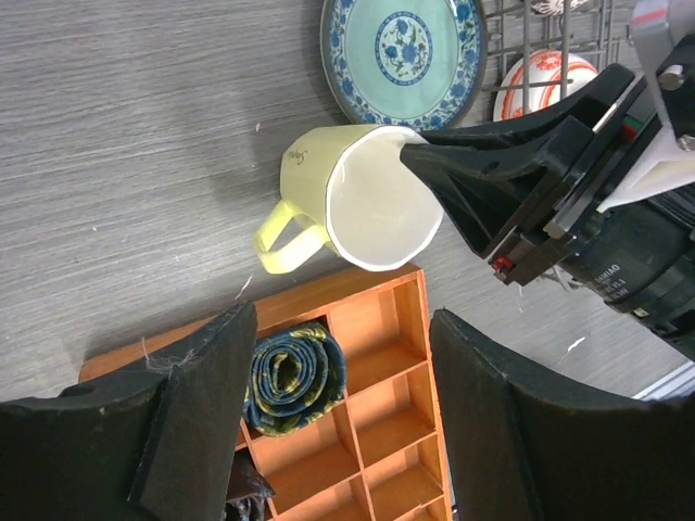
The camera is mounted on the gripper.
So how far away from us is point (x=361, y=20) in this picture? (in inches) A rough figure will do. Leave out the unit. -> 12
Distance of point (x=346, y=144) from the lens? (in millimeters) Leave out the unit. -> 222
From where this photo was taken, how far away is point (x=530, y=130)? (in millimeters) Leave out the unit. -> 190
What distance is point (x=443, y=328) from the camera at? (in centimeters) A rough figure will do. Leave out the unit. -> 13
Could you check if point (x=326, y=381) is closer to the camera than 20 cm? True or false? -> false
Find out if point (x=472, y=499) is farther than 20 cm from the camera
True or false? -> false
